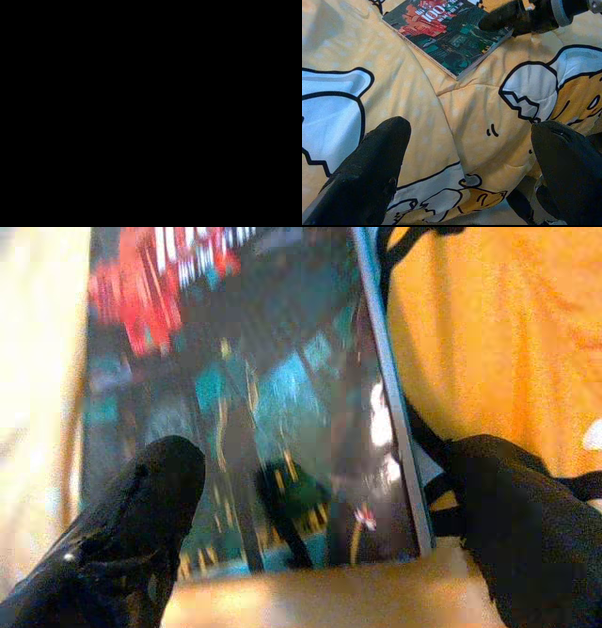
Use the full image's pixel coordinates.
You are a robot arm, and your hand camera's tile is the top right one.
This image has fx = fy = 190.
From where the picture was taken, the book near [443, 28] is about 13.5 inches away.
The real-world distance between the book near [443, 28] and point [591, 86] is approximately 11.3 inches.
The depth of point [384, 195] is 2.9 inches.
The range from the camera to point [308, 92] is 9.9 inches.
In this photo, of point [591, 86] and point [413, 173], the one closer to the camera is point [413, 173].
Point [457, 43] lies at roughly 12.7 inches from the camera.
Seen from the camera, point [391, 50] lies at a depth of 12.6 inches.
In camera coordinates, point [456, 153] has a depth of 12.7 inches.
